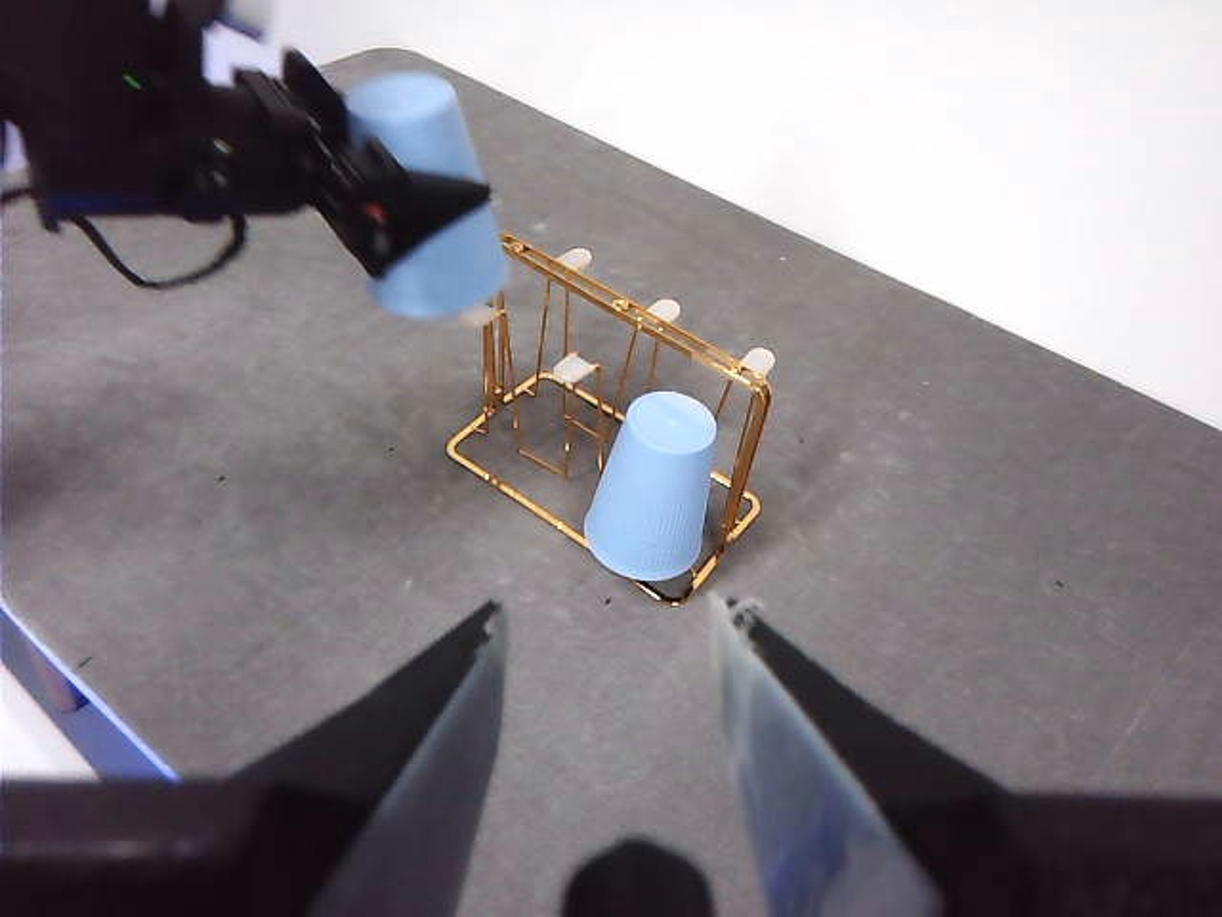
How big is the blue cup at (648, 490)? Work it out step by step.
Actual size: about 12.1 cm
Edges: (636, 577), (663, 392)
Size in the image = sqrt((663 - 636)^2 + (577 - 392)^2) = 187 px
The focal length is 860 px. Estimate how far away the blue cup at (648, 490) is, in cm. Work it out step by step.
Distance from the camera = focal length * actual size / size in the image = 860 * 12.1 / 187 = 55.6 cm
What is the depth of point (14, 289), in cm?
73.2
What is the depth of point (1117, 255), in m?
0.772
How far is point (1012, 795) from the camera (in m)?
0.061
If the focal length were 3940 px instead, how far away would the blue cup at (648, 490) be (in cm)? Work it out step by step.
Distance from the camera = focal length * actual size / size in the image = 3940 * 12.1 / 187 = 254.9 cm
